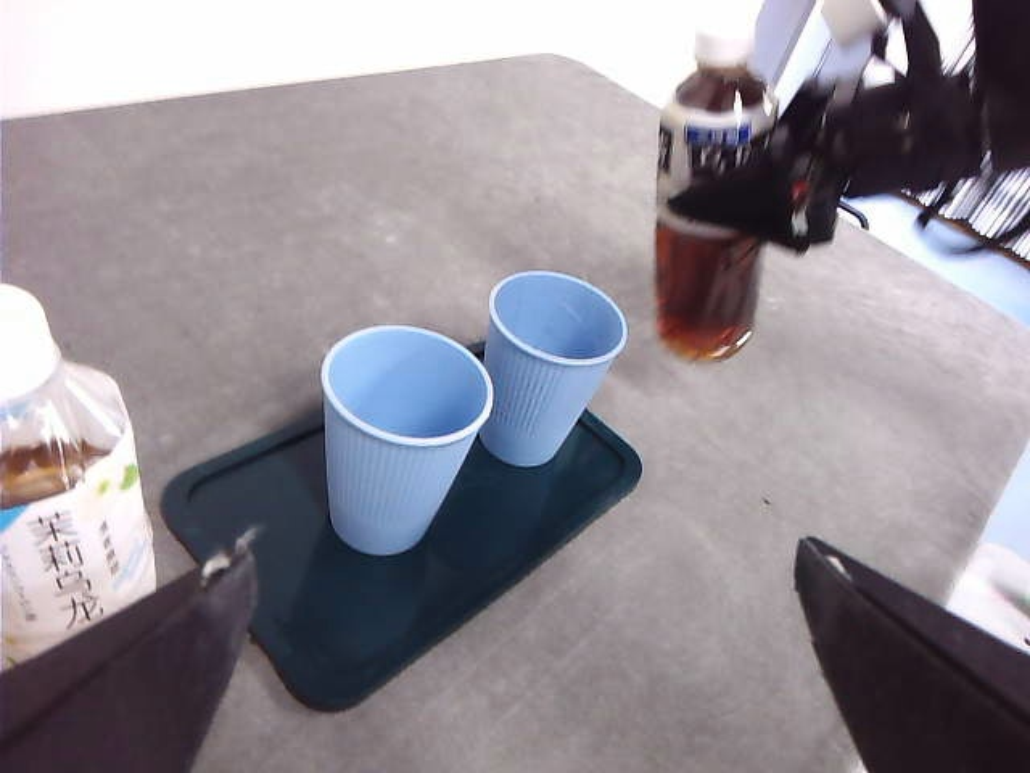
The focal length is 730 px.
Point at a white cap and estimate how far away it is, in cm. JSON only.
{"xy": [29, 355], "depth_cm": 19.4}
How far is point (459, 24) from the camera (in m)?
0.928
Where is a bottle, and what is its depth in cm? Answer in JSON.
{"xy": [76, 538], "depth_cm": 21.9}
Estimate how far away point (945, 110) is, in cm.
34.4
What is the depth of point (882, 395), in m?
0.659
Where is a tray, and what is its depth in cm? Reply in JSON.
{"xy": [345, 615], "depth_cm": 38.0}
